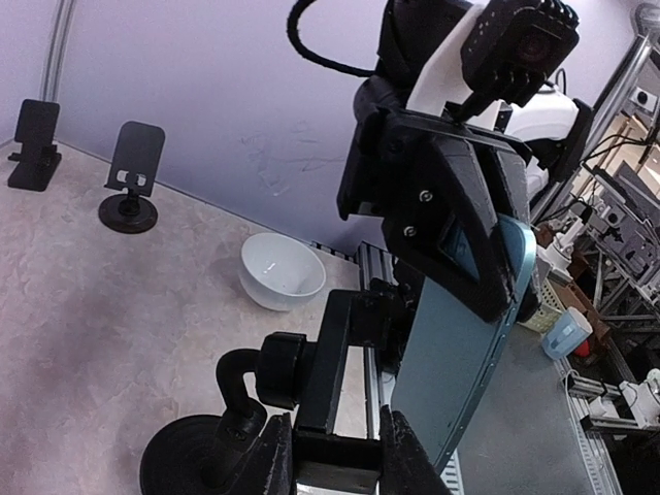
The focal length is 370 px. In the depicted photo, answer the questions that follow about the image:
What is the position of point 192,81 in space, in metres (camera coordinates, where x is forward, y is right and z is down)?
(0.564, -0.244, -0.291)

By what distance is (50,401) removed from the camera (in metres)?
0.247

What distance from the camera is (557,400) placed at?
59.8 cm

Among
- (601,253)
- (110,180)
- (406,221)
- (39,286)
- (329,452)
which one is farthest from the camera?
(601,253)

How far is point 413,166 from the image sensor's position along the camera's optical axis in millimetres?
162

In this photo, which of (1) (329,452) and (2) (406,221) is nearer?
(1) (329,452)

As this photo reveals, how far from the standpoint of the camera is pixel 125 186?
446 mm

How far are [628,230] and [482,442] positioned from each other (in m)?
4.057

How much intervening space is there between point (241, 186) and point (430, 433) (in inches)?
23.48

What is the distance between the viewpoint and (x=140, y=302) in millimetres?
390

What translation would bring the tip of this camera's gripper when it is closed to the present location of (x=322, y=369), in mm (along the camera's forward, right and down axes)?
(8, -4, -15)

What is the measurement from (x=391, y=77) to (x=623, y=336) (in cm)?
373.1

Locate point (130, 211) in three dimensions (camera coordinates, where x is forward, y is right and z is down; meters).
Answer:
(0.480, -0.296, -0.053)

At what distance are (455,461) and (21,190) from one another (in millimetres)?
731

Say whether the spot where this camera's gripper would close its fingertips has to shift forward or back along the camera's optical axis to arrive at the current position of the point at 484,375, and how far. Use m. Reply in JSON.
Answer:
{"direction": "forward", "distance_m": 0.042}

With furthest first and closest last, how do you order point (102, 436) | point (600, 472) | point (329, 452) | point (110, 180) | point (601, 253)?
point (601, 253), point (600, 472), point (110, 180), point (102, 436), point (329, 452)

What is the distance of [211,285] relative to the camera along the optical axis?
470 millimetres

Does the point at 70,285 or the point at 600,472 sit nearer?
the point at 70,285

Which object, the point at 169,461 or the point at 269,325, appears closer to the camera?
the point at 169,461

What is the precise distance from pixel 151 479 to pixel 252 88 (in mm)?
574

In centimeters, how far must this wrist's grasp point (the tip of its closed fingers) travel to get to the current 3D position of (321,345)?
2.6

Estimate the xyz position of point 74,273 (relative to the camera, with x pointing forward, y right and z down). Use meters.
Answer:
(0.368, -0.312, 0.031)

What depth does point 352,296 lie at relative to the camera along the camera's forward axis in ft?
0.435

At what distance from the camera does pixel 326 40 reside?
526 mm

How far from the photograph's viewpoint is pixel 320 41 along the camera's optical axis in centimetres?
52.8

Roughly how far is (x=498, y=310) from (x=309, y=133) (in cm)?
55.2

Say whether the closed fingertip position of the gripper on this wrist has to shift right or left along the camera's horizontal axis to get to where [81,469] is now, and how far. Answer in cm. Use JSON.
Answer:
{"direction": "left", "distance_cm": 21.4}
